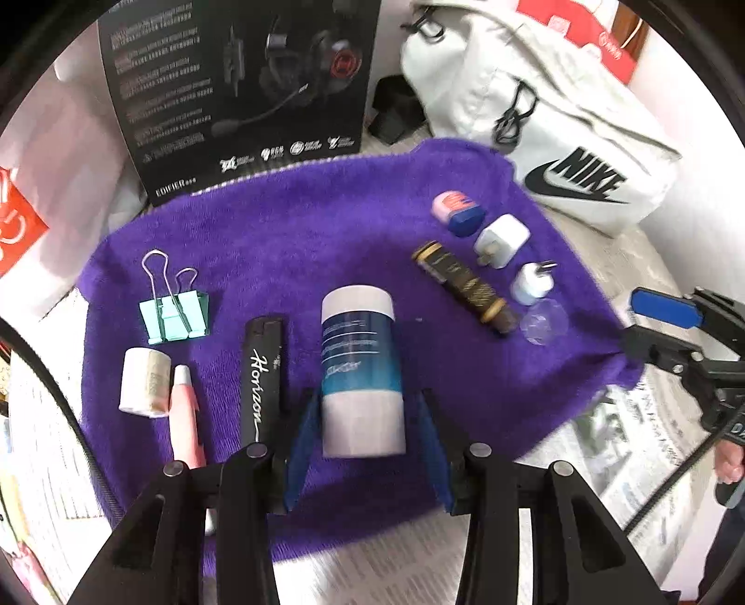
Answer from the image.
How wide is the blue-and-white Vaseline tube seen at (361,370), so I know how far to open the claw in millimetres? Just the number.
31
Depth estimate for the black Horizon bar, please. Give it in millimetres. Just the number.
129
How far from the purple towel seen at (326,223) is the black Horizon bar seen at (260,377) in millimetres? Just the number.
117
Which is closer: the purple towel, the blue-and-white Vaseline tube seen at (361,370)?
blue-and-white Vaseline tube
Find the distance between the teal binder clip and the camera. Give it in millimetres. Just the number.
134
Find the depth of the small white roll. Give it in millimetres. Just the number.
104
